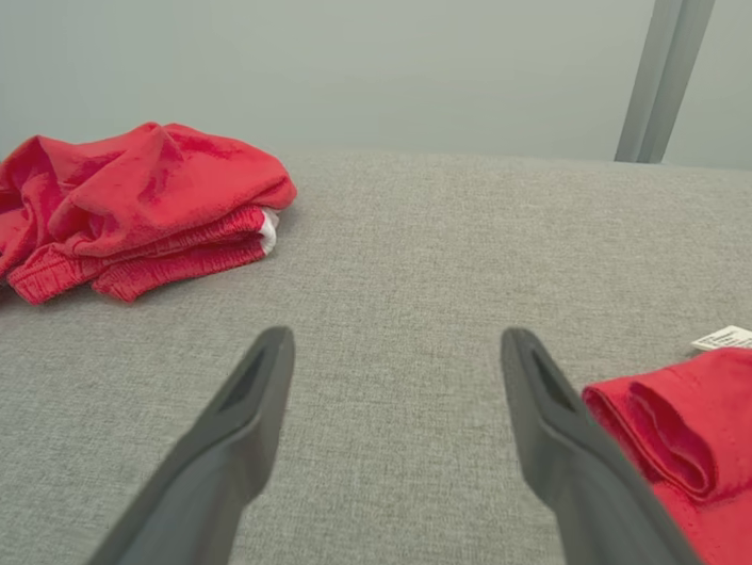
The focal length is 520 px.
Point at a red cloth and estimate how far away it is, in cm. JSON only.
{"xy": [128, 213], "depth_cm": 22.9}
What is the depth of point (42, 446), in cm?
19.7
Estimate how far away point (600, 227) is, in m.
0.301
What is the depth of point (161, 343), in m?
0.235
